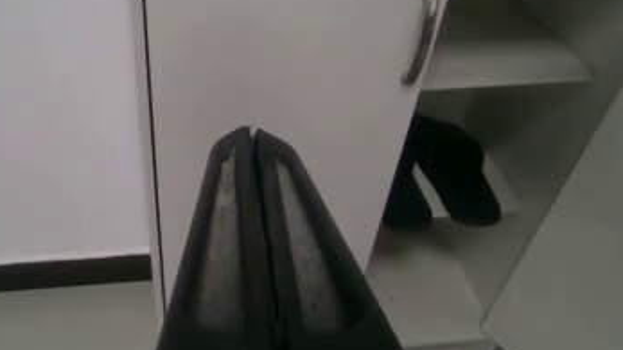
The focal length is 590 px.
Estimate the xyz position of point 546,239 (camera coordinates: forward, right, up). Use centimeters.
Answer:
(71.2, 25.5, -7.2)

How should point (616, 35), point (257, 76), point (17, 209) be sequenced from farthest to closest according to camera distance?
point (17, 209) > point (616, 35) > point (257, 76)

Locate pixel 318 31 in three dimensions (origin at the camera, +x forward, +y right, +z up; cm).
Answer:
(43.4, 0.3, 10.4)

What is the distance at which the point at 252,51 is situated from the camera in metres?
0.428

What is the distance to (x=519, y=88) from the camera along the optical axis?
754 millimetres

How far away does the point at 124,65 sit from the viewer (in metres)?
0.682

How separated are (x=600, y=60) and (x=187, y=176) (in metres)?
0.425

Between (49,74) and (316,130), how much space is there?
0.370m

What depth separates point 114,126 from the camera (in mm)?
743

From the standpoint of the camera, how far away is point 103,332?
2.888ft

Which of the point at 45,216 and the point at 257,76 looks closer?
the point at 257,76

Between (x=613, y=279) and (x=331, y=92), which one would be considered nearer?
(x=331, y=92)

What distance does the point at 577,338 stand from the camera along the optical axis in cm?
73.4

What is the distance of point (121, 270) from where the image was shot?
0.924 m

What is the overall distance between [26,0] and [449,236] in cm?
68.0

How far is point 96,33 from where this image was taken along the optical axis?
0.651 meters

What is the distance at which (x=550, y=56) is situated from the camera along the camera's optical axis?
0.655 meters

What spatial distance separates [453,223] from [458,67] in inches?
14.60

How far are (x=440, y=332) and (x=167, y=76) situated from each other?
583 millimetres

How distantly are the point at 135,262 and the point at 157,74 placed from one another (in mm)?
579

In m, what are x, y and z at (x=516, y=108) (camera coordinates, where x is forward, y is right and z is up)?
(0.763, 0.240, 0.080)

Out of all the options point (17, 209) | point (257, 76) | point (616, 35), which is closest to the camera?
point (257, 76)

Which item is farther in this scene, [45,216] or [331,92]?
[45,216]
